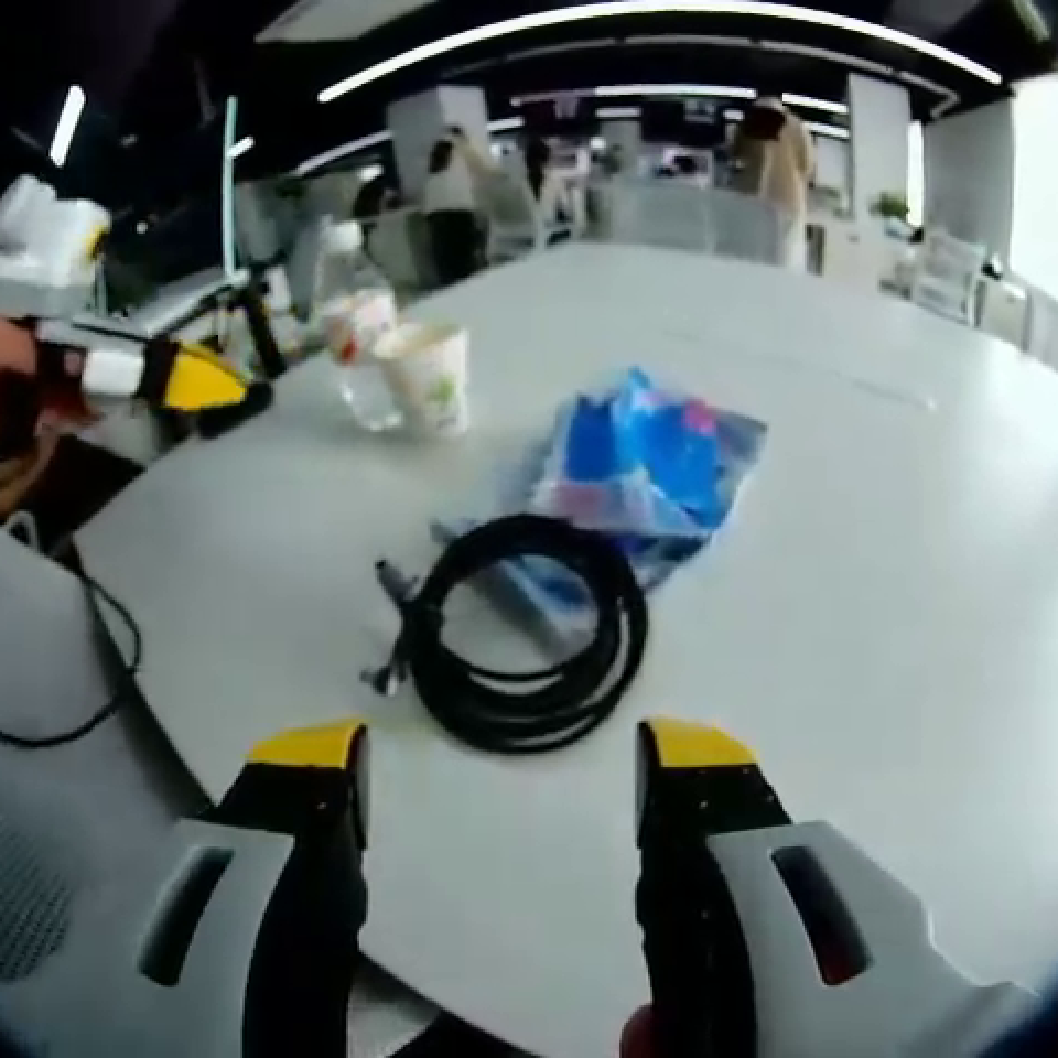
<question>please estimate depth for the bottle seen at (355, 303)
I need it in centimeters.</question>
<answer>31.6</answer>
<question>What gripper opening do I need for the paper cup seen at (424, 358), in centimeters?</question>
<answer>5.8</answer>
